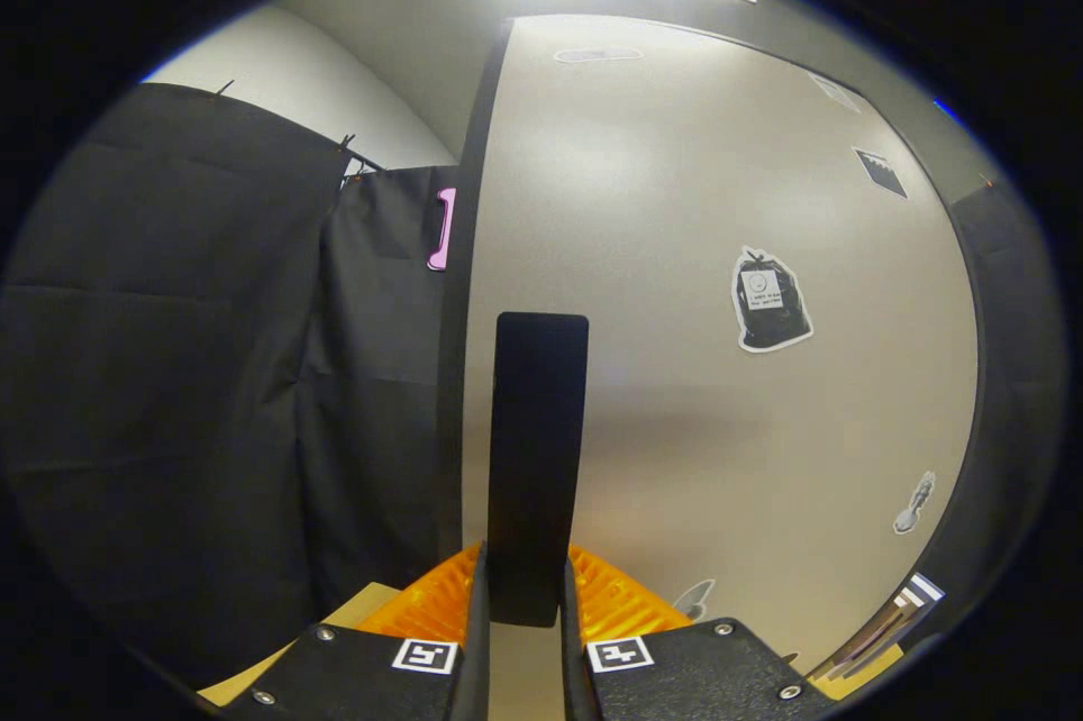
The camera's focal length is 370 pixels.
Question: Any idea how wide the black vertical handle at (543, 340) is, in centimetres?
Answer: around 2.7 cm

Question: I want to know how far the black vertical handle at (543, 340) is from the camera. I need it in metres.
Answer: around 0.110 m

